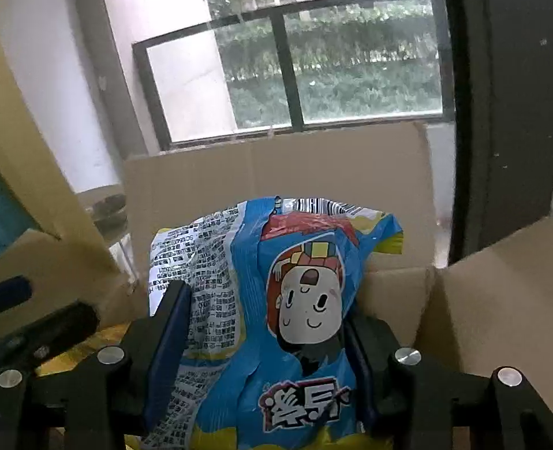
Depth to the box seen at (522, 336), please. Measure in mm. 165 mm.
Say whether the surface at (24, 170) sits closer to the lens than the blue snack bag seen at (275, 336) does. No.
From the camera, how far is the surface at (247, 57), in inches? 60.9 in.
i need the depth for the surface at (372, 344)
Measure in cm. 8.8 cm.
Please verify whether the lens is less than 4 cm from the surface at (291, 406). No.
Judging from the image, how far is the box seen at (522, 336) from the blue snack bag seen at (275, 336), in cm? 16.5 cm.
